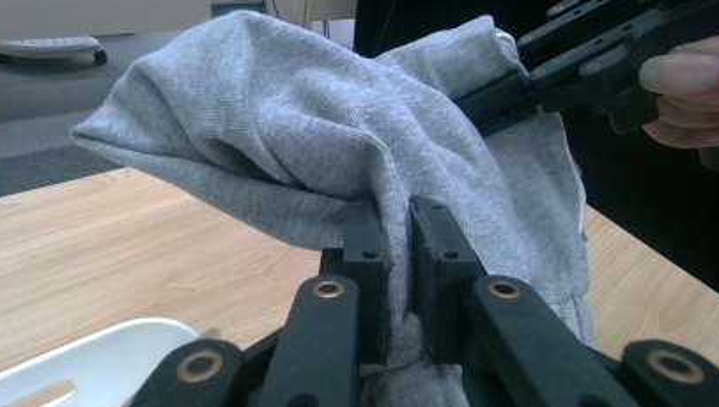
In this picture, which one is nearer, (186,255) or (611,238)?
(186,255)

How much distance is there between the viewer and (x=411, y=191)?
0.366ft

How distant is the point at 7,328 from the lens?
28.0 centimetres

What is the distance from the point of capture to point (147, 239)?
359 mm

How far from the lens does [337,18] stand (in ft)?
5.465

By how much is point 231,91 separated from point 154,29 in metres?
1.486

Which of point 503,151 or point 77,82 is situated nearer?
point 503,151

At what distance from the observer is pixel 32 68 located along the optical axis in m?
1.541

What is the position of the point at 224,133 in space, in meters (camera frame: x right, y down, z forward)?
(-0.035, -0.018, 0.098)

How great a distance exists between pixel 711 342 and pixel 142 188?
609mm

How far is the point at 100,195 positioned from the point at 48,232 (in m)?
0.058

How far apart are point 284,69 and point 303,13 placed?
162.0cm

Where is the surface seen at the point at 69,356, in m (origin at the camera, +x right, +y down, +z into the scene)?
(-0.149, 0.079, 0.193)

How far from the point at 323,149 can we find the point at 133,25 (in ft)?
4.894

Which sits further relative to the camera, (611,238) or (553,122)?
(611,238)

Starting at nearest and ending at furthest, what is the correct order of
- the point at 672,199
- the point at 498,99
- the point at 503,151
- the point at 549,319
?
the point at 549,319 → the point at 498,99 → the point at 503,151 → the point at 672,199

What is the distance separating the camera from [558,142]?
0.631 ft

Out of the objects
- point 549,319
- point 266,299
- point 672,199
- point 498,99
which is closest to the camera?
point 549,319

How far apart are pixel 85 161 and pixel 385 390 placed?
1.460m

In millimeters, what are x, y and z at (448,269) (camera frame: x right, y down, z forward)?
(18, 13, 76)

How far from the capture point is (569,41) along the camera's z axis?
187 mm

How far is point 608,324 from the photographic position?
38.4 cm

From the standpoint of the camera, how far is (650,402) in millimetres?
52
